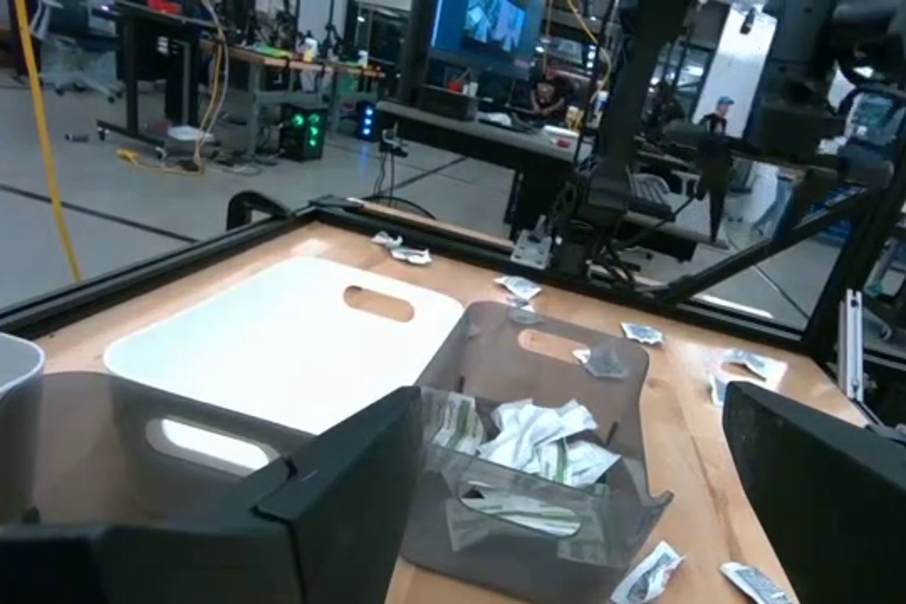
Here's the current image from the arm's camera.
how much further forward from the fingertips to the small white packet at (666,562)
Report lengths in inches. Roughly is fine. approximately 6 inches
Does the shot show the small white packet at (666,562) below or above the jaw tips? below
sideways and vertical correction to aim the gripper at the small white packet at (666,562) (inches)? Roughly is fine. right: 3 inches; down: 8 inches
